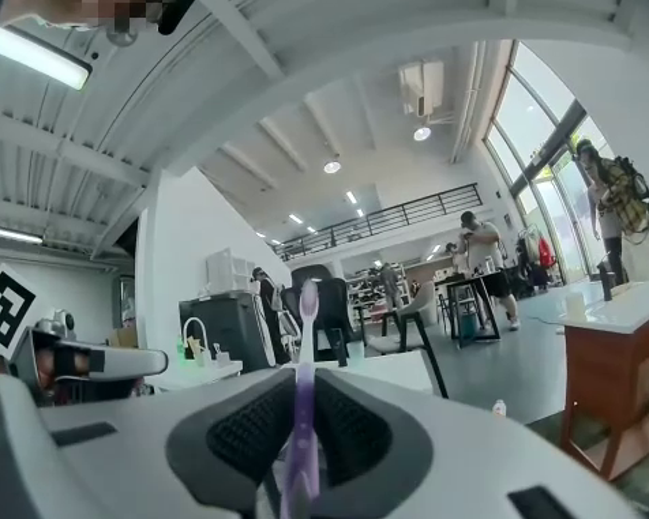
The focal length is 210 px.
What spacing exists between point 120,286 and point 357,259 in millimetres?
6061

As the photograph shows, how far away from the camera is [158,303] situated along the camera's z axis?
1.359 meters

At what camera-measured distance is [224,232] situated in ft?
11.689

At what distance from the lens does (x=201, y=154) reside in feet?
5.413

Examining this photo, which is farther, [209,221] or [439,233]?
[439,233]

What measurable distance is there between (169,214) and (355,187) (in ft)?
19.529

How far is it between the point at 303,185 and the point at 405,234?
3.779m

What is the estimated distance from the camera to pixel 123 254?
263.4cm

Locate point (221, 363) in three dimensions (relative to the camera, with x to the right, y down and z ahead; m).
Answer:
(-0.637, 0.644, 1.100)

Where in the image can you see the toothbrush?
(307,316)

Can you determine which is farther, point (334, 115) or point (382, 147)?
point (382, 147)

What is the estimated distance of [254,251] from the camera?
4285 mm

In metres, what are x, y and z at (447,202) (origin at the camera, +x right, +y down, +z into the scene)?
(3.744, -1.755, 5.713)

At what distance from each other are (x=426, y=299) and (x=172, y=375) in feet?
5.630

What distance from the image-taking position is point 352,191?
6.745 meters

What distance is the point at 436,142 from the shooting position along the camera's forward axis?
5.797 meters

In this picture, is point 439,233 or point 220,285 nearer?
point 220,285

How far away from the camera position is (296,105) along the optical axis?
15.338 ft
